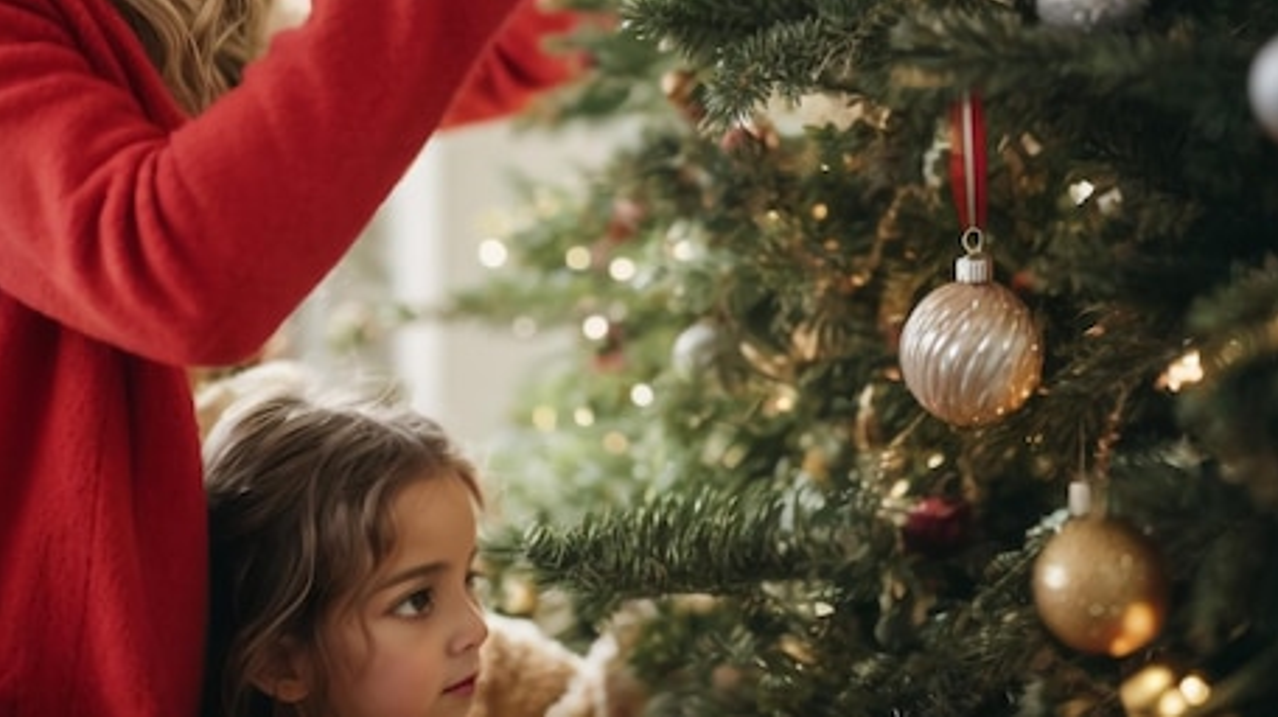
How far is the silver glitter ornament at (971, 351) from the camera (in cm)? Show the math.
Edge pixels: (925, 296), (1017, 409)
Actual span ≈ 7.9 cm
Span in the image = √((1017 - 925)² + (409 - 296)²) = 146 px
Focal length ≈ 1720 px
Distance = focal length · actual span / span in the image = 1720 · 7.9 / 146 = 93.1 cm
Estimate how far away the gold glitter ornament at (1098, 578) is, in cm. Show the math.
Edge pixels: (1089, 480), (1091, 655)
Actual span ≈ 8.6 cm
Span in the image = √((1091 - 1089)² + (655 - 480)²) = 175 px
Distance = focal length · actual span / span in the image = 1720 · 8.6 / 175 = 84.5 cm
